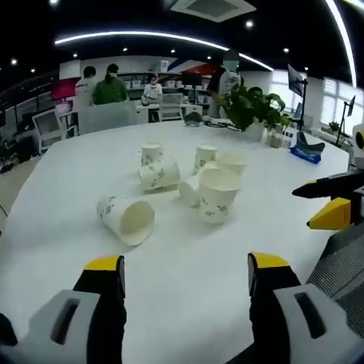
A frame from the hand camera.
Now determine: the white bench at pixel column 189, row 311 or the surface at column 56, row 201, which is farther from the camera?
surface at column 56, row 201
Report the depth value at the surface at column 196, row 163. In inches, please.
16.6
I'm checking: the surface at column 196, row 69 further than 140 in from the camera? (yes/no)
yes
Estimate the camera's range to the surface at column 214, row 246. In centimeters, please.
23.9
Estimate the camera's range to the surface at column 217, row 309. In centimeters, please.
14.7
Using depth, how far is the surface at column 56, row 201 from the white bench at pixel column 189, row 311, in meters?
0.382
